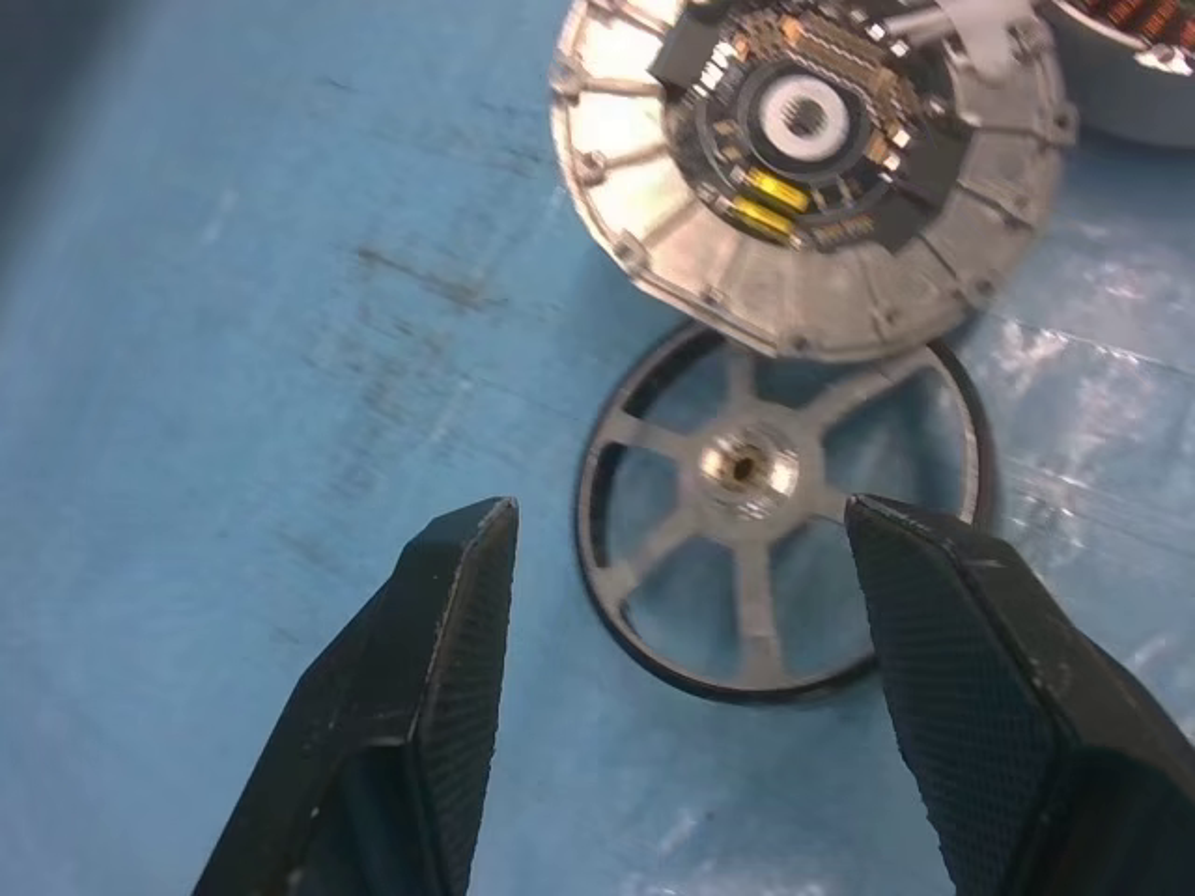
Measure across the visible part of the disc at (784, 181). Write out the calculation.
True size ≈ 8.8 cm
Edges: (564, 181), (1057, 181)
Size in pixels = 1057 - 564 = 493 px
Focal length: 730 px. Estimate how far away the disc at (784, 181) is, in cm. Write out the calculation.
Depth = focal length * true size / size in pixels = 730 * 8.8 / 493 = 13.0 cm
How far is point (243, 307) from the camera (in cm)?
23.8
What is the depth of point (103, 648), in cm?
23.9
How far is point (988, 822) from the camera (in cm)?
6.8
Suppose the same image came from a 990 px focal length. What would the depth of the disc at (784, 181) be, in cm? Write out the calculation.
Depth = focal length * true size / size in pixels = 990 * 8.8 / 493 = 17.7 cm
